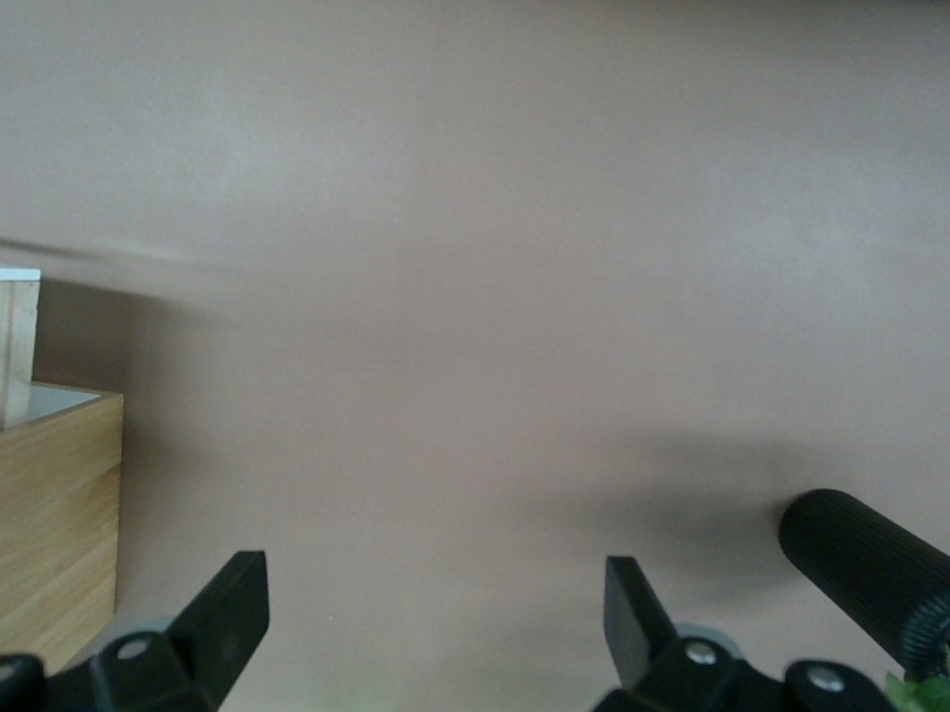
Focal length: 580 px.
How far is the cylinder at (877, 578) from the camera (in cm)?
49.6
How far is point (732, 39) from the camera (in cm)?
51.8
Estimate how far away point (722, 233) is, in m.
0.547
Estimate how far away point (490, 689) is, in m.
0.633
